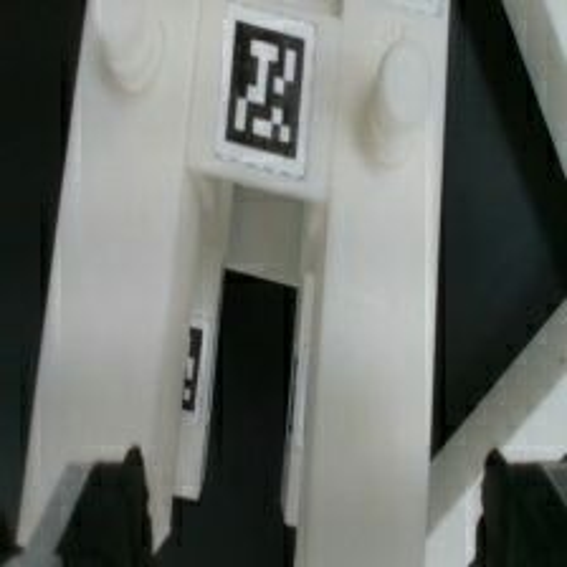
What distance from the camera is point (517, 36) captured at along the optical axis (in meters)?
0.198

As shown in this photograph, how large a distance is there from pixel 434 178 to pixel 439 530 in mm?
125

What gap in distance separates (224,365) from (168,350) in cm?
10.4

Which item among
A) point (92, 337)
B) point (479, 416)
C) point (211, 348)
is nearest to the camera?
point (92, 337)

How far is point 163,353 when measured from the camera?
0.115m

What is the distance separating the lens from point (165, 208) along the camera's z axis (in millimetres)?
114

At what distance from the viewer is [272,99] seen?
11.5 centimetres

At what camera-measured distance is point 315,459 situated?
11.5 cm

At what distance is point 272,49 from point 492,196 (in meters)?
0.147

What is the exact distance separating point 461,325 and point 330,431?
13.2 centimetres

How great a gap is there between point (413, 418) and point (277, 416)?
0.120 meters

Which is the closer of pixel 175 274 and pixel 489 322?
pixel 175 274

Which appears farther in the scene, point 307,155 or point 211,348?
point 211,348

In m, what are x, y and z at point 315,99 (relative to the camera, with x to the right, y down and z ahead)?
(0.008, -0.029, 0.115)

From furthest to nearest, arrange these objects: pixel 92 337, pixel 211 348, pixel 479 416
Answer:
pixel 479 416
pixel 211 348
pixel 92 337

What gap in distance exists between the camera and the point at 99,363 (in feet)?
0.371

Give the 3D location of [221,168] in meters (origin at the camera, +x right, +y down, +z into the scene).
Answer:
(-0.019, -0.018, 0.115)

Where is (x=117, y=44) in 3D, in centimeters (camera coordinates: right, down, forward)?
(-4.5, -3.5, 10.7)

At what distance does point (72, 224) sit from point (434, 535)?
17.7 centimetres

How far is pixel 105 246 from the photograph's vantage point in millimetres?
114

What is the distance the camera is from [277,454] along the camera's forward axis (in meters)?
0.227

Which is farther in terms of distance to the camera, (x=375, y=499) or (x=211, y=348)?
(x=211, y=348)

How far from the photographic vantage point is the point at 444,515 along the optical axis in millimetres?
198
